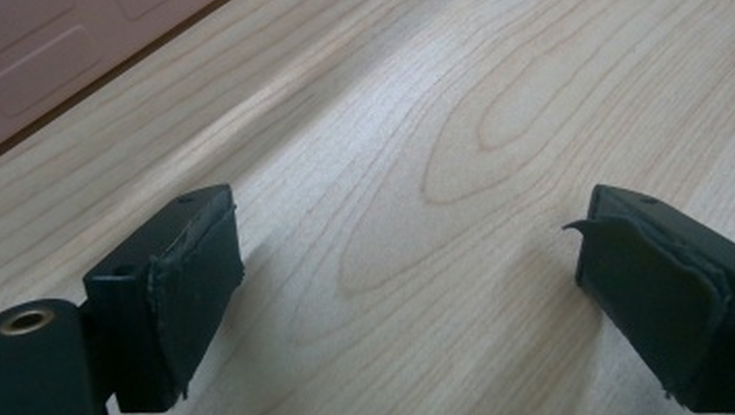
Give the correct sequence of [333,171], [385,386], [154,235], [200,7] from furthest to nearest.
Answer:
1. [200,7]
2. [333,171]
3. [385,386]
4. [154,235]

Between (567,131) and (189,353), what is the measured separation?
10.5cm

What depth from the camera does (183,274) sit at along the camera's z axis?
6.9cm

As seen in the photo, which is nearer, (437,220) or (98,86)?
(437,220)

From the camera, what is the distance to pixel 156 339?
63 mm

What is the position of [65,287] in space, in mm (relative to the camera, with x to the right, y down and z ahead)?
(-70, 18, 104)

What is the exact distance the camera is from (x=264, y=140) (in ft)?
0.39

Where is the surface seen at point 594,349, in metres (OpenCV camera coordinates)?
(0.049, 0.031, 0.095)

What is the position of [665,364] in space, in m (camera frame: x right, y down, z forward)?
(0.046, 0.024, 0.068)

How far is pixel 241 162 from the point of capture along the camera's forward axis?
0.384 feet

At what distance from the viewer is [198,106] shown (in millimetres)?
125

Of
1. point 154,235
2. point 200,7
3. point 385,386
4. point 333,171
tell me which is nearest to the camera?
point 154,235

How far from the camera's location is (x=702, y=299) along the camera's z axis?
0.06 metres

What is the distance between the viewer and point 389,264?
104 mm

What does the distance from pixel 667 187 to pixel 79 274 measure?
14.5 cm

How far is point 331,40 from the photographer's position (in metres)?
0.14

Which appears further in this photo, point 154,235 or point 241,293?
point 241,293

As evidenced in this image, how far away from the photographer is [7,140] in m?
0.12

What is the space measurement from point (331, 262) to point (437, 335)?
0.095 feet

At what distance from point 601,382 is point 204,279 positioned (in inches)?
3.24

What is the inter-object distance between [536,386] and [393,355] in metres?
0.03

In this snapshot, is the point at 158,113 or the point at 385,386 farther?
the point at 158,113

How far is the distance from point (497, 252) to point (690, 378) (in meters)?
0.05
